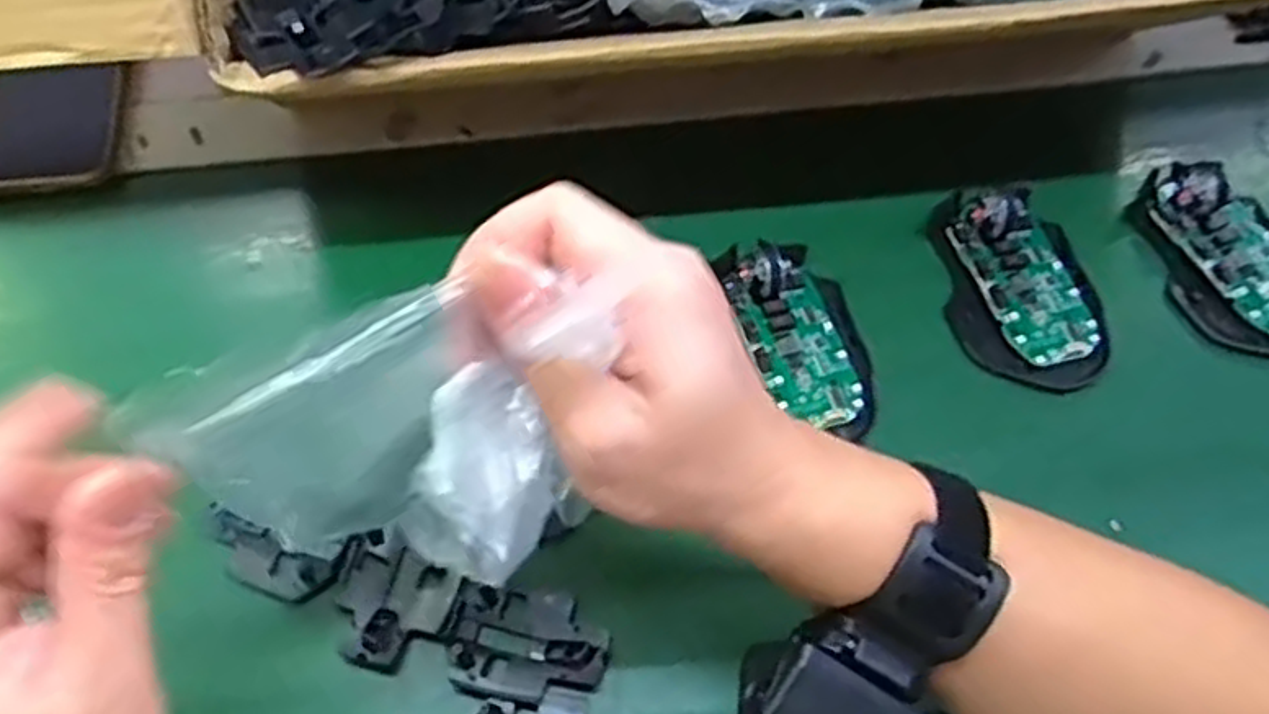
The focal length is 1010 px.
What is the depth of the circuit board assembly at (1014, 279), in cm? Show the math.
Edges: (975, 189), (1075, 363)
Physical size ≈ 10.0 cm
Size in pixels = √((1075 - 975)² + (363 - 189)²) = 201 px
Depth = focal length · physical size / size in pixels = 1010 · 10.0 / 201 = 50.2 cm
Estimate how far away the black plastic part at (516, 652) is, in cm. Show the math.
Edges: (443, 641), (610, 641)
Physical size ≈ 7.0 cm
Size in pixels = 610 - 443 = 167 px
Depth = focal length · physical size / size in pixels = 1010 · 7.0 / 167 = 42.3 cm
